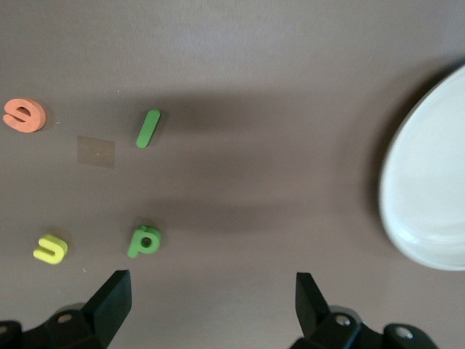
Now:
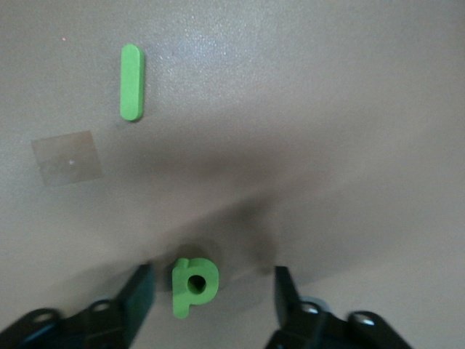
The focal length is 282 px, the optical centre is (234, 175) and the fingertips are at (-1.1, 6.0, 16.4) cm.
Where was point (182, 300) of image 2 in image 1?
[135, 248]
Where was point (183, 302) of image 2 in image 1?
[135, 249]
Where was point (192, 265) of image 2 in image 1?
[147, 231]
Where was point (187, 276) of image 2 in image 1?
[142, 236]
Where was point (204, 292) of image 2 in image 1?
[149, 247]
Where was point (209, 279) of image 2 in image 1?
[154, 241]
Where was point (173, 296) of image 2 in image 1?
[130, 244]
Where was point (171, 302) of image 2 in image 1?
[128, 248]
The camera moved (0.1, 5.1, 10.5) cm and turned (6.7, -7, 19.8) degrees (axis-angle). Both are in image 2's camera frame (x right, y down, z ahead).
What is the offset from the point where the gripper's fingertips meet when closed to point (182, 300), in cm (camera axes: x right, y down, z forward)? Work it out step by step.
In image 1: (135, 248)
Lens distortion: small
Corrected for the turn = (135, 248) rotated by (-6.7, 7, -19.8) degrees = (204, 305)
Disparity in x = 204 - 182 = 22 px
Pixels from centre = 204 - 234 = -30 px
Depth = (focal length · move right - pixels from centre · move ahead) / disparity = (282 · 0.1 - (-30) · 10.5) / 22 = (28.2 - (-315)) / 22 = 343.2 / 22 = 15.6 cm
Right of the camera = (x - centre x) · depth / focal length = (182 - 234) · 15.6 / 282 = -2.9 cm
Down from the camera = (y - centre y) · depth / focal length = (300 - 175) · 15.6 / 282 = 6.9 cm
Offset = (right, down, depth) - fingertips = (-2.9, 6.9, 15.6) - (-1.1, 6.0, 16.4) = (-1.8, 0.9, -0.8) cm
If I closed now, would that point be between the fingertips? yes
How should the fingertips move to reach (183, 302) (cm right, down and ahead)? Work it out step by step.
In image 1: (135, 249)
Lens distortion: small
Corrected for the turn = (135, 249) rotated by (-6.7, 7, -19.8) degrees = (205, 306)
Disparity in x = 205 - 183 = 22 px
Pixels from centre = 205 - 234 = -29 px
Depth = (focal length · move right - pixels from centre · move ahead) / disparity = (282 · 0.1 - (-29) · 10.5) / 22 = (28.2 - (-304.5)) / 22 = 332.7 / 22 = 15.1 cm
Right of the camera = (x - centre x) · depth / focal length = (183 - 234) · 15.1 / 282 = -2.7 cm
Down from the camera = (y - centre y) · depth / focal length = (302 - 175) · 15.1 / 282 = 6.8 cm
Offset = (right, down, depth) - fingertips = (-2.7, 6.8, 15.1) - (-1.1, 6.0, 16.4) = (-1.6, 0.8, -1.3) cm
If I closed now, would that point be between the fingertips? yes
